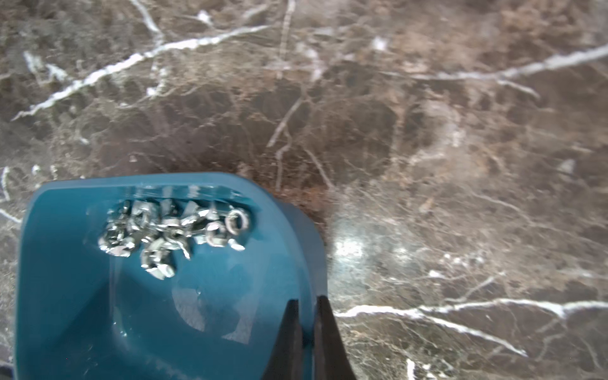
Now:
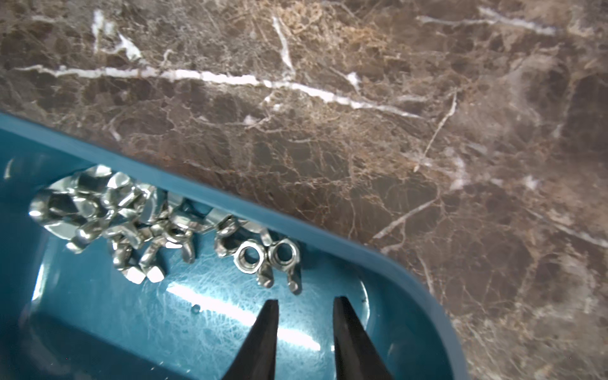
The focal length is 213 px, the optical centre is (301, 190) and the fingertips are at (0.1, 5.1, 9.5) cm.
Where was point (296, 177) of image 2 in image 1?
[198, 122]
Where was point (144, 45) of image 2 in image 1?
[64, 64]
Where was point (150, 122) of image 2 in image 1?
[96, 122]
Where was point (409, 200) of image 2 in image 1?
[283, 106]
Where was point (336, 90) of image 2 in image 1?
[196, 34]
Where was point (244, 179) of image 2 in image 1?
[168, 138]
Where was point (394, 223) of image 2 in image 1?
[278, 130]
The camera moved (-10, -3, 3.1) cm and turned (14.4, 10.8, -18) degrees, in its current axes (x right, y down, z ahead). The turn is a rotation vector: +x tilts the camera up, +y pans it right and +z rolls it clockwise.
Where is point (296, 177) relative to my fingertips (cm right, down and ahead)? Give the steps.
Match in image 1: (198, 122)
Lens distortion: small
Corrected for the turn = (198, 122) rotated by (-14.4, -10.8, 18) degrees = (173, 138)
Shift in x = 173 - 296 = -123 px
Pixels from centre = 173 - 301 = -128 px
Depth = (focal length * move right - pixels from centre * move ahead) / shift = (213 * (-10) - (-128) * 3.1) / (-123) = (-2130 - (-396.8)) / (-123) = -1733.2 / (-123) = 14.1 cm
Right of the camera = (x - centre x) * depth / focal length = (296 - 301) * 14.1 / 213 = -0.3 cm
Down from the camera = (y - centre y) * depth / focal length = (177 - 190) * 14.1 / 213 = -0.9 cm
From the fingertips = (right, down, depth) - fingertips = (-0.3, -0.9, 14.1) - (0.1, 5.1, 9.5) = (-0.4, -6.0, 4.6) cm
Between the fingers? no
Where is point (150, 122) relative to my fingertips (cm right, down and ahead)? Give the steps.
Match in image 1: (96, 122)
Lens distortion: small
Corrected for the turn = (96, 122) rotated by (-14.4, -10.8, 18) degrees = (57, 97)
Shift in x = 57 - 150 = -93 px
Pixels from centre = 57 - 301 = -244 px
Depth = (focal length * move right - pixels from centre * move ahead) / shift = (213 * (-10) - (-244) * 3.1) / (-93) = (-2130 - (-756.4)) / (-93) = -1373.6 / (-93) = 14.8 cm
Right of the camera ~ -10.5 cm
Down from the camera ~ -4.4 cm
From the fingertips = (right, down, depth) - fingertips = (-10.5, -4.4, 14.8) - (0.1, 5.1, 9.5) = (-10.6, -9.5, 5.3) cm
Between the fingers? no
